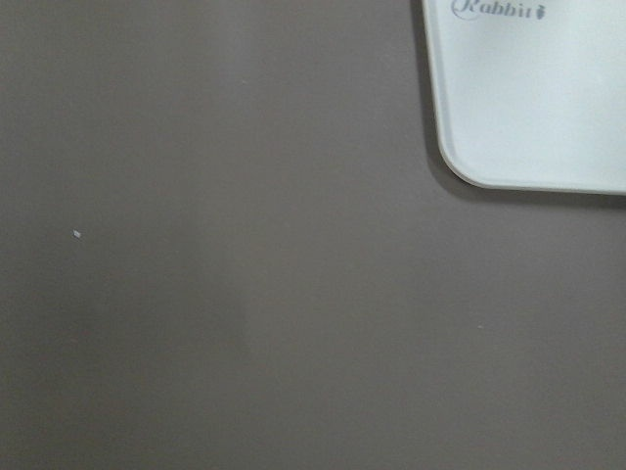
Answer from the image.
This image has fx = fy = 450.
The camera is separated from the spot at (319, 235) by 31 centimetres.
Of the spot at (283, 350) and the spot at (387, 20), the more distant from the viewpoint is the spot at (387, 20).
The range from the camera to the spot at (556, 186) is 33 centimetres.
